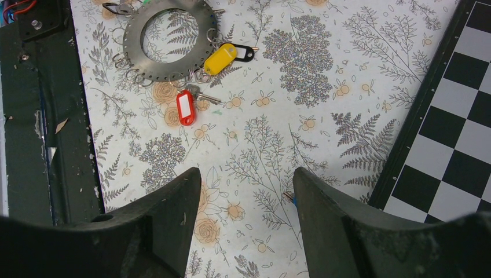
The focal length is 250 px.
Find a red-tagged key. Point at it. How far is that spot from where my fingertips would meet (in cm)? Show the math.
Where the fingertips would meet: at (246, 172), depth ≈ 14.9 cm
Red-tagged key: at (184, 97), depth ≈ 32.1 cm
Forward = object depth - fingertip depth = 32.1 - 14.9 = 17.2 cm
Right of the fingertips ≈ -8.0 cm
Down from the fingertips ≈ -7.6 cm
Distance = √(forward² + right² + down²) = √(17.2² + (-8.0)² + (-7.6)²) = 20.4 cm
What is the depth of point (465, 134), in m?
0.250
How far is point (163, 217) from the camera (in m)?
0.086
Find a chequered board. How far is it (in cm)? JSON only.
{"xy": [442, 188], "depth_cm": 24.0}
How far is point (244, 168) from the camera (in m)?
0.293
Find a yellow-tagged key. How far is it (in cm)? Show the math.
Position in the image: (224, 56)
Edges: (206, 71), (234, 46)
Size in pixels = √((234 - 206)² + (71 - 46)²) = 38 px
Actual size ≈ 4.9 cm
Depth = focal length · actual size / size in pixels = 250 · 4.9 / 38 = 32.2 cm
